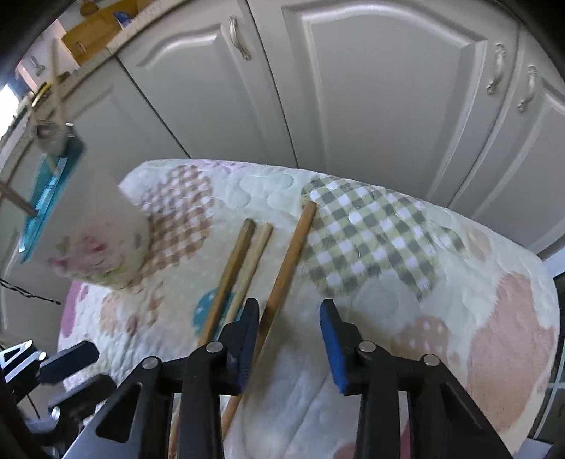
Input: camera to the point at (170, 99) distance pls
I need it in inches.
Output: roughly 18.1 inches
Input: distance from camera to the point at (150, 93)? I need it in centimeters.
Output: roughly 43.8 centimeters
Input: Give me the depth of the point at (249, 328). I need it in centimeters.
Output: roughly 9.6 centimeters
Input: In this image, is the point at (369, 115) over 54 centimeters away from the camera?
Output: no
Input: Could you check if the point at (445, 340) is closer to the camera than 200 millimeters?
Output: yes
